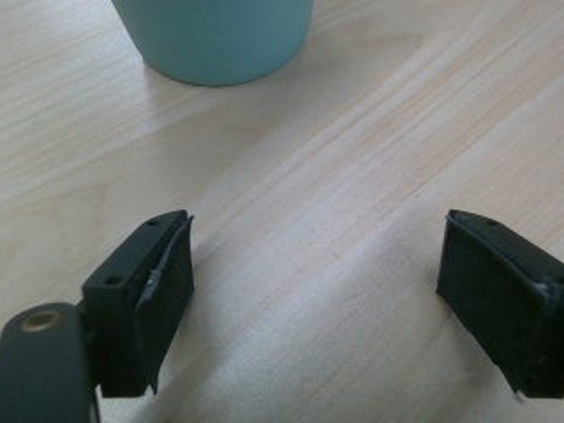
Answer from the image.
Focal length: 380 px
Input: Point <305, 316> and point <360, 163>: which of them is farther from the lens?
A) point <360, 163>
B) point <305, 316>
Output: A
Input: Point <196, 80> and point <184, 302>: which of them is farther from the lens?
A) point <184, 302>
B) point <196, 80>
Output: B
Input: Point <383, 395> and point <275, 78>: which of them is farther from the lens?
A) point <275, 78>
B) point <383, 395>
Output: A
Input: What's the depth to point <263, 108>?
A) 0.265 m
B) 0.136 m
Output: B
Input: Estimate, in the real 3D scene, the distance from point <383, 395> to point <275, 78>.
A) 0.111 m
B) 0.026 m
C) 0.012 m
D) 0.053 m
Output: A
Input: Roughly how far is point <184, 302> from point <305, 316> in the actual scene?
A) 0.032 m
B) 0.054 m
C) 0.154 m
D) 0.091 m
Output: A
